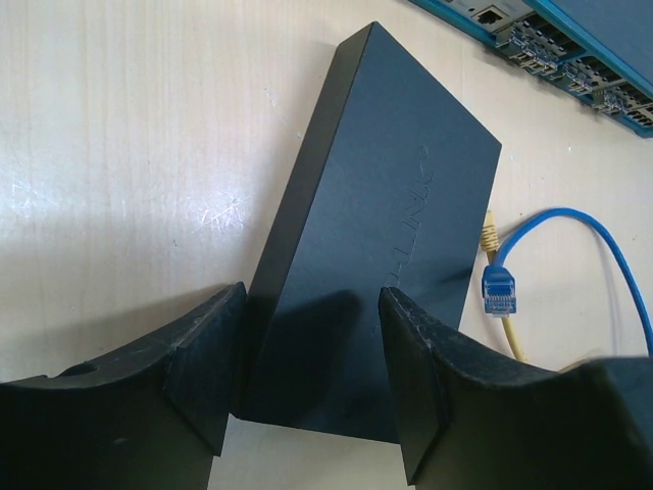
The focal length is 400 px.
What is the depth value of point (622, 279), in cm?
37.3
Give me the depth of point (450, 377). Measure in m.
0.069
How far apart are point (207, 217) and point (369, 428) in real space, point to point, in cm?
10.3
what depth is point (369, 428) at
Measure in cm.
15.9
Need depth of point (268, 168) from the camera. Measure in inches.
6.2
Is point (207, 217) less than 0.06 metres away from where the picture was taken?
No
